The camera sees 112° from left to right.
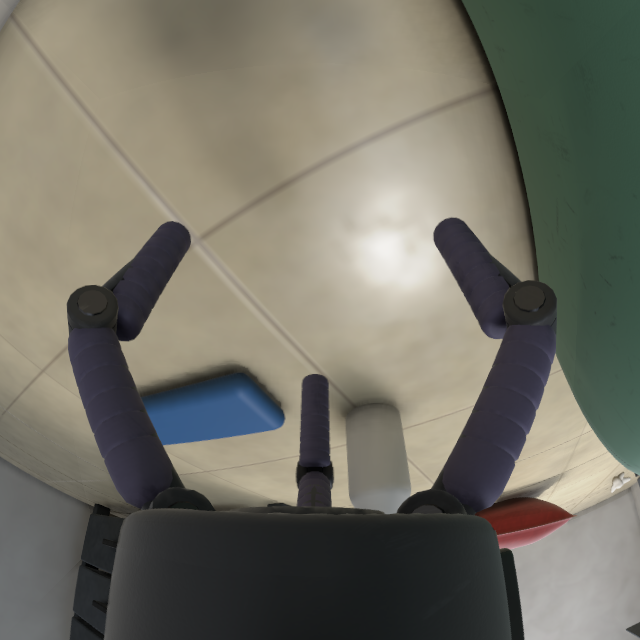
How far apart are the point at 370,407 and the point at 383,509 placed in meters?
0.12

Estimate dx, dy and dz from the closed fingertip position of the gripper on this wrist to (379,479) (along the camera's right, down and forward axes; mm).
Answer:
(64, 174, 175)

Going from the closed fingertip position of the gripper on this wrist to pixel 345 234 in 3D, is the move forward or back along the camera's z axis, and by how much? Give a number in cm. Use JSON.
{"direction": "forward", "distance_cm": 9.5}

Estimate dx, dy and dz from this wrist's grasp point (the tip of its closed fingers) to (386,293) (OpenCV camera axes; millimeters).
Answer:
(57, -11, 133)

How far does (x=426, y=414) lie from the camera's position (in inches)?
15.86

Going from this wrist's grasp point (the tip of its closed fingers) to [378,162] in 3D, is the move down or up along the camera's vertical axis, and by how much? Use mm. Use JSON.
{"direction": "up", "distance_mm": 88}

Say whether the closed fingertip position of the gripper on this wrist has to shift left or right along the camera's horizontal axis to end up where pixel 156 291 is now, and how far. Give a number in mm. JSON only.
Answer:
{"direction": "left", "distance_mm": 44}

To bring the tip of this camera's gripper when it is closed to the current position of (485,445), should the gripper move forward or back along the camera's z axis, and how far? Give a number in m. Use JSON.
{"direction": "back", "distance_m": 0.076}

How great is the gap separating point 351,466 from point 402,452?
0.193ft

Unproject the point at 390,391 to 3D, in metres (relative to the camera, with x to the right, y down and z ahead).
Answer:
(0.081, 0.082, 0.361)

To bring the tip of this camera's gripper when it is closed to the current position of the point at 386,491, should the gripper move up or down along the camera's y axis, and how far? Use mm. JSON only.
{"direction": "down", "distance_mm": 185}

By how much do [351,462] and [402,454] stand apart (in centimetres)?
5.7

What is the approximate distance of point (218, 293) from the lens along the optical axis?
0.26 metres

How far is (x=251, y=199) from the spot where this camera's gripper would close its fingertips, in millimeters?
111

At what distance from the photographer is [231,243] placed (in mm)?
228

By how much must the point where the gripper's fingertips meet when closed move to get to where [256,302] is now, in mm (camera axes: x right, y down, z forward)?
(-50, -4, 139)

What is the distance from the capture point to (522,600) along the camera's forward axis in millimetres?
1931

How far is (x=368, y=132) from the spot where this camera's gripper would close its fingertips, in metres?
0.12

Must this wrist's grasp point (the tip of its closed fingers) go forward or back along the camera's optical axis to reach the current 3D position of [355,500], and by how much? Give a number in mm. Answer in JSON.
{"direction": "forward", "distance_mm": 179}

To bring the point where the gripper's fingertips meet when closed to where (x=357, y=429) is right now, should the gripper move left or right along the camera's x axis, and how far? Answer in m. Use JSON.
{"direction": "right", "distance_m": 0.046}
